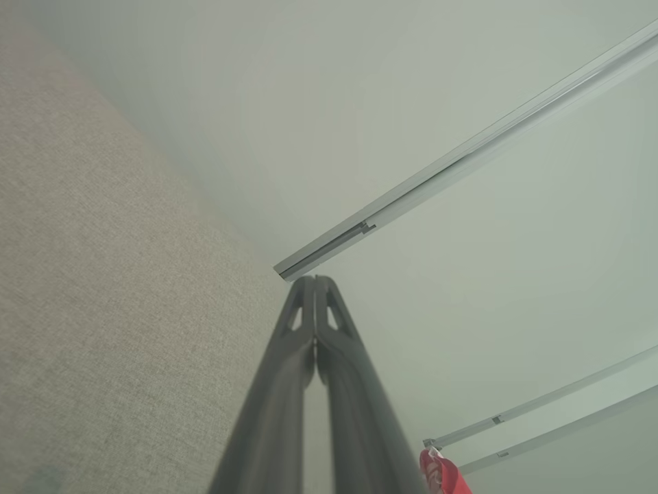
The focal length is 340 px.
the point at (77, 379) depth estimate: 16.1 cm
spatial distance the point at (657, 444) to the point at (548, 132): 120.0 cm
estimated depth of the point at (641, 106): 70.2 cm
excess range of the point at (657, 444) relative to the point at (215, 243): 74.8 cm
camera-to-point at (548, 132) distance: 72.3 cm
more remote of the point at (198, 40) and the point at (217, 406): The point at (198, 40)
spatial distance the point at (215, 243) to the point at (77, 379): 20.2 cm
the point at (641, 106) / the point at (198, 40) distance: 88.8 cm
